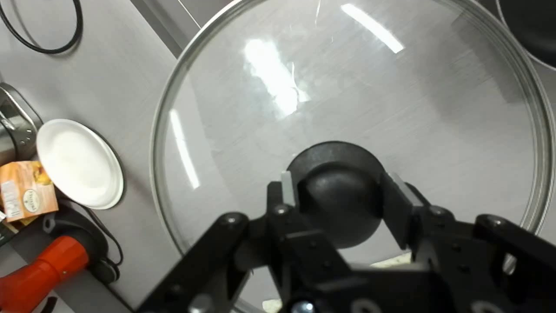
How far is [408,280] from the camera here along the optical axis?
0.303 feet

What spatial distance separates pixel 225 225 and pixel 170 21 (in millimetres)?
618

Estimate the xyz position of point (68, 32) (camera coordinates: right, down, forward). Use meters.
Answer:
(-0.419, -0.250, 0.635)

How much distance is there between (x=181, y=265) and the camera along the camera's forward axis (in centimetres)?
9.4

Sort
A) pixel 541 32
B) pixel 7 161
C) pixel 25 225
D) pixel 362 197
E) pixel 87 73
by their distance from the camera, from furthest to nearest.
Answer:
pixel 25 225, pixel 7 161, pixel 87 73, pixel 541 32, pixel 362 197

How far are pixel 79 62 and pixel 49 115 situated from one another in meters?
0.185

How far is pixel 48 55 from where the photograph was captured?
0.673m

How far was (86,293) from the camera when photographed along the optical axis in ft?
3.096

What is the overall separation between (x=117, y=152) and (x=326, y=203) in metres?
0.697

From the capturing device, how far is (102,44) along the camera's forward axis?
62.1cm

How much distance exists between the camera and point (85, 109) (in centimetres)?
70.5

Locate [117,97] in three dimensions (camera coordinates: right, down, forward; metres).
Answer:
(-0.339, -0.127, 0.665)

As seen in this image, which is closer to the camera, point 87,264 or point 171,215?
point 171,215

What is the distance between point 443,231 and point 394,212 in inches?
1.58

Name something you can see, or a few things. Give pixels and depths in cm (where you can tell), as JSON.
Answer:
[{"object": "lid", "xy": [356, 104]}, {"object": "red moka pot", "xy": [48, 271], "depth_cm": 80.1}]

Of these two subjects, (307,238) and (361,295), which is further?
(307,238)

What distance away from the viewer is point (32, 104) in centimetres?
74.8

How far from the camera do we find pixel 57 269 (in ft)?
2.686
